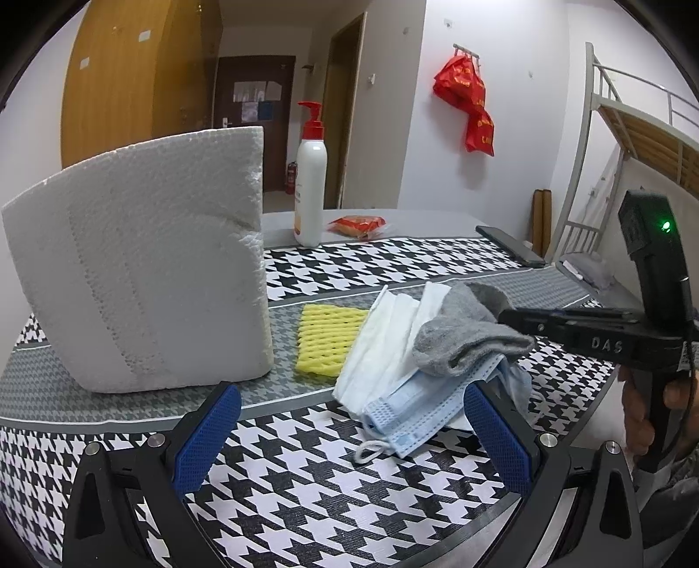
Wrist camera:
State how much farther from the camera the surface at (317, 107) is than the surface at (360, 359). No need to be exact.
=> Roughly 91 mm
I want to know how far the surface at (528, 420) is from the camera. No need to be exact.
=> Roughly 165 mm
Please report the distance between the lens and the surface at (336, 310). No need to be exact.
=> Roughly 229 mm
